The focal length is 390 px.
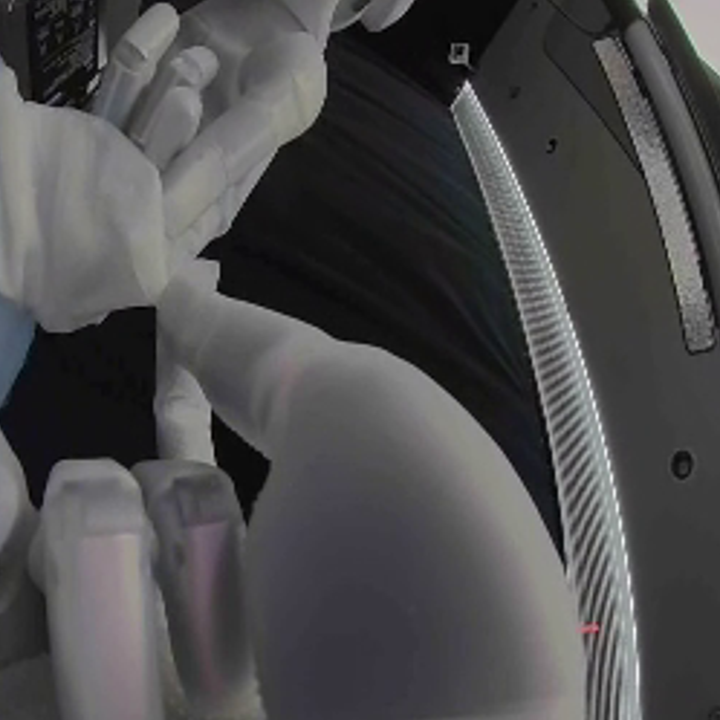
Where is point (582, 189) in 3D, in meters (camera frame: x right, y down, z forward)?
(1.164, -0.707, 1.846)

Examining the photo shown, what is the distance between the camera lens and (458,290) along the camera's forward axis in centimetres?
161.6

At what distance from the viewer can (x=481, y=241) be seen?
6.447ft

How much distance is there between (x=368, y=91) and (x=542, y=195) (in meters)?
1.02

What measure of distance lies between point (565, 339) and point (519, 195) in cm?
79.0

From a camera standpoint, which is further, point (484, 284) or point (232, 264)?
point (484, 284)

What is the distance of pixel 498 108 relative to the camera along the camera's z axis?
2.52m

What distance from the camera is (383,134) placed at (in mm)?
1802

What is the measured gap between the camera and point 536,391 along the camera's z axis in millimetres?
1725

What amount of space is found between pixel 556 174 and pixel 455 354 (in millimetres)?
1236

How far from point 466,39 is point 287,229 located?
2.52 metres

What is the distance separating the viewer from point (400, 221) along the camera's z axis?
60.93 inches

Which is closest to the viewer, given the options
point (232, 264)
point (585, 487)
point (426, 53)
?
point (232, 264)

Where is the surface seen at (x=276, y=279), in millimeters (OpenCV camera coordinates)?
(-223, -179, 1041)

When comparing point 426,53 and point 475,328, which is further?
point 426,53

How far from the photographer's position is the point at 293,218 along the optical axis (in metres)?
1.18

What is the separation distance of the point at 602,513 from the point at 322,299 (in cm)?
121.8

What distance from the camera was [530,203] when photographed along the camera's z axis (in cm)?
210.7

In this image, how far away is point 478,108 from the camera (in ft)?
8.59

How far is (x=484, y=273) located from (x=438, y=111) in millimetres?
1215

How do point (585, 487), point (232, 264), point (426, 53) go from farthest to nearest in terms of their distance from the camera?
point (426, 53) → point (585, 487) → point (232, 264)

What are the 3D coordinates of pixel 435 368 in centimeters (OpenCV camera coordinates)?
(25.0, 2.0, 130.6)

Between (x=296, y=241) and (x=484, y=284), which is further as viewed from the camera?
(x=484, y=284)
